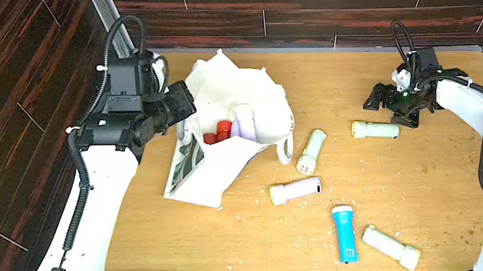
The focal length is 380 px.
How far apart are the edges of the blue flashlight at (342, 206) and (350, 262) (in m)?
0.117
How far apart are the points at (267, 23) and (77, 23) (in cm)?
51.1
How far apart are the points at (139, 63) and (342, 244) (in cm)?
57.2
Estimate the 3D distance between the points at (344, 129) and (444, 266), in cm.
39.3
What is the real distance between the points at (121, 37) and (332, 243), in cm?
86.8
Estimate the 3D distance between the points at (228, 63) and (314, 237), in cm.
43.6
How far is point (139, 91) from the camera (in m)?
0.578
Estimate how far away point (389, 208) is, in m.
0.905
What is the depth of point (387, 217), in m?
0.884
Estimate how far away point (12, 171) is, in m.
0.767
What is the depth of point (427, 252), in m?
0.846
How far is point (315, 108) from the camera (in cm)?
107.5
